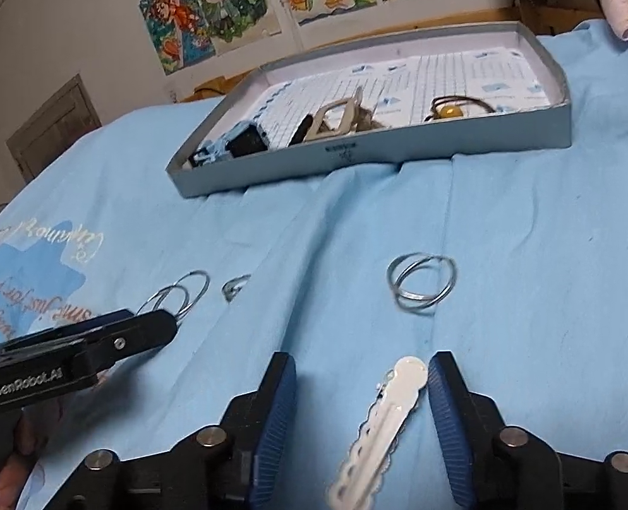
> Can you see whether pixel (417, 400) or pixel (602, 213) is farther from the camera?
Pixel (602, 213)
> What is the true 3D distance from pixel (356, 395) to pixel (602, 213)? A rough figure will do.
About 125 millimetres
> Find the distance between pixel (417, 400) and pixel (183, 62). A rough figure will do.
About 1459 millimetres
> How far from the camera would you say pixel (545, 98) is? A rough figure will do.
About 264 millimetres
> Depth to pixel (534, 380), please. A rough figure will do.
About 95 millimetres
> Pixel (183, 62) is how far from the camera? A rough figure will do.
About 1247 millimetres
